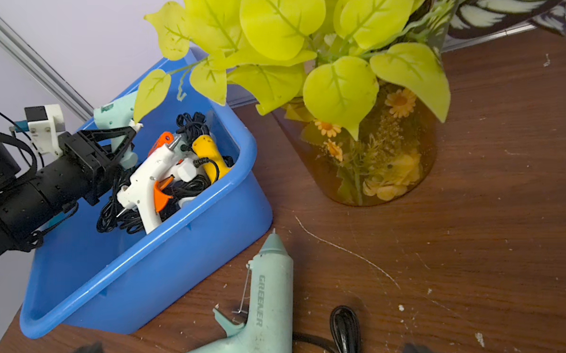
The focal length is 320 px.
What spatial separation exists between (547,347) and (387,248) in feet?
0.424

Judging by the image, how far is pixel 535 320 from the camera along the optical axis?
26.3 centimetres

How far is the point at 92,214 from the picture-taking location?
0.500 m

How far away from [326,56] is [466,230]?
216 mm

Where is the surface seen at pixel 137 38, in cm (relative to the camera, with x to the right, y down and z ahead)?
(-27.0, -23.9, 56.1)

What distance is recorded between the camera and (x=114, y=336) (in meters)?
0.415

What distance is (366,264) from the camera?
0.338 meters

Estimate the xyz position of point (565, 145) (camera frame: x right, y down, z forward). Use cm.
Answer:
(25.5, -2.6, 33.3)

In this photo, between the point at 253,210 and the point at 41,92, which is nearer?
the point at 253,210

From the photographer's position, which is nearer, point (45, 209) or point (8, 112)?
point (45, 209)

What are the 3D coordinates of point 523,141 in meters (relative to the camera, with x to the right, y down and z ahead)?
(0.233, -0.032, 0.352)

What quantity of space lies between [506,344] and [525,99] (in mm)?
244

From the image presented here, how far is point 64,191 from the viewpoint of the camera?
1.235 ft

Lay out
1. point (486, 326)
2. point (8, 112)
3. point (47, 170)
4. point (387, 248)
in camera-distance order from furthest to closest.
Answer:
point (8, 112) > point (47, 170) > point (387, 248) > point (486, 326)

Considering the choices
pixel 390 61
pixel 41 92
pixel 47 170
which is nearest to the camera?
pixel 390 61

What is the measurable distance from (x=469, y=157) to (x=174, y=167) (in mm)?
349

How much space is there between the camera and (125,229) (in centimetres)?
51.4

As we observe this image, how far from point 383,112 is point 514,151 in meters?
0.157

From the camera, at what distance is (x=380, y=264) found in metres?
0.332

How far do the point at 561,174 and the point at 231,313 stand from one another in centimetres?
34.3

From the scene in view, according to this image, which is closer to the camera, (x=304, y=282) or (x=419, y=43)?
(x=419, y=43)

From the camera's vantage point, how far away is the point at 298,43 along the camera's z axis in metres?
0.203

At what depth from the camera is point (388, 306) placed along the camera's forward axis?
30.7cm
